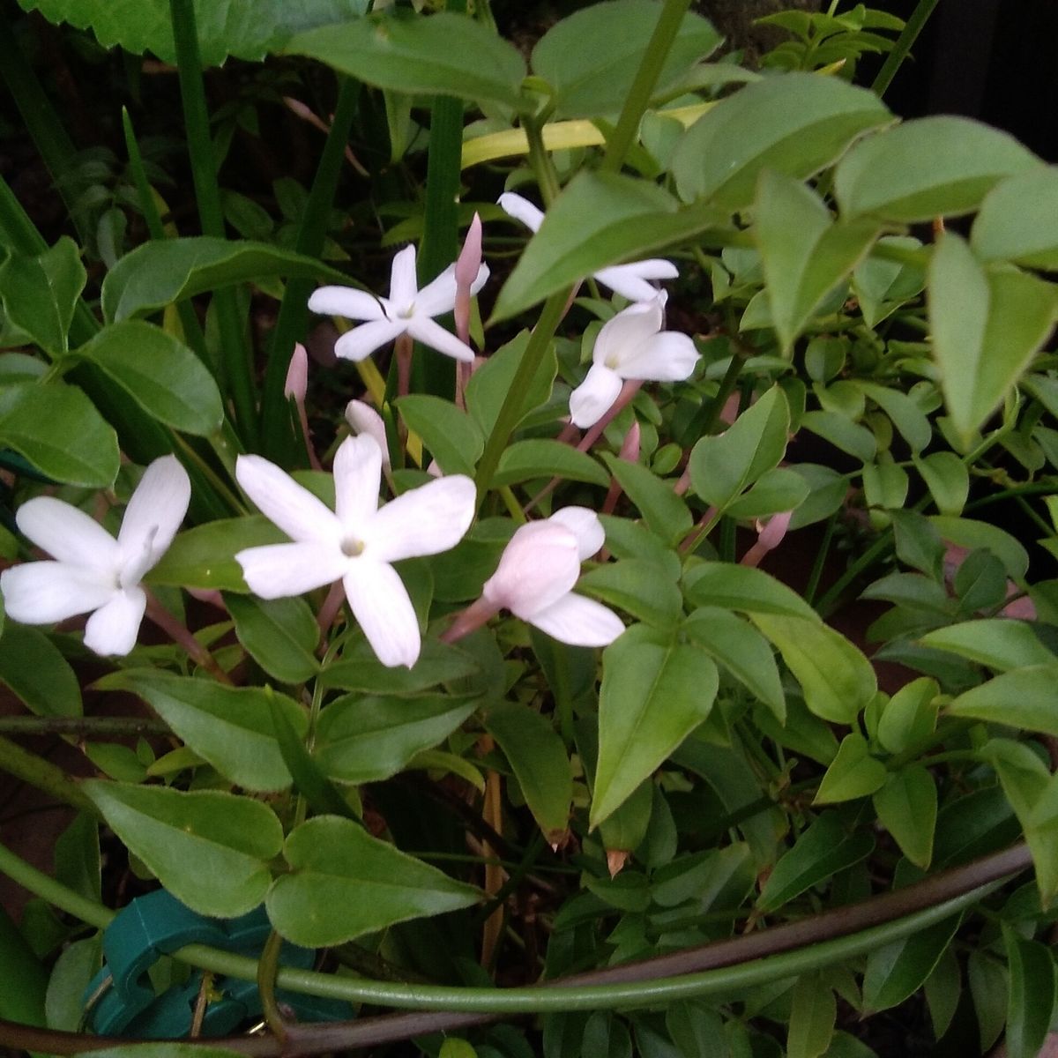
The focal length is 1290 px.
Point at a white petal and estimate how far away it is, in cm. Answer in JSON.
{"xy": [154, 513], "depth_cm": 18.6}
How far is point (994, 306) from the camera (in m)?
0.139
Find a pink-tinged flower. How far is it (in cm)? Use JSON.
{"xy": [353, 540], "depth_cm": 18.5}
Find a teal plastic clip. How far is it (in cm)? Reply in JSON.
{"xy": [178, 1001], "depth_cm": 20.3}
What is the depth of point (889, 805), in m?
0.206
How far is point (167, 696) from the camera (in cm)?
18.3
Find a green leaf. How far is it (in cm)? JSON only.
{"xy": [196, 271], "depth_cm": 19.0}
